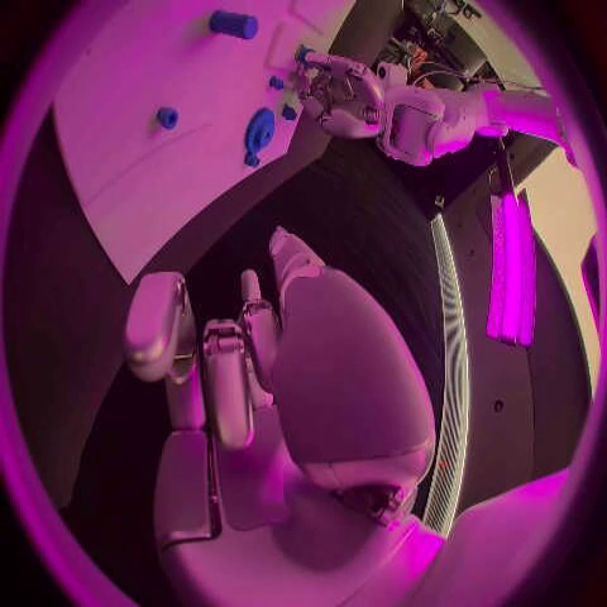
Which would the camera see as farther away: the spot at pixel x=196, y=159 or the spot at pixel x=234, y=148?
The spot at pixel x=234, y=148
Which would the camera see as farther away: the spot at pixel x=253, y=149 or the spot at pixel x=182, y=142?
The spot at pixel x=253, y=149
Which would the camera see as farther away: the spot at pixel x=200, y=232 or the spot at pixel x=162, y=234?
The spot at pixel x=200, y=232
